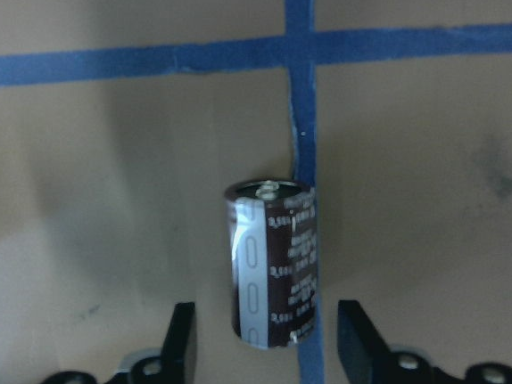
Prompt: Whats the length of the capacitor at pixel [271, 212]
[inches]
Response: 2.1

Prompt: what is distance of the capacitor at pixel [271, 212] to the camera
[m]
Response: 0.123

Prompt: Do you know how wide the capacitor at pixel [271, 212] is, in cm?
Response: 2.8

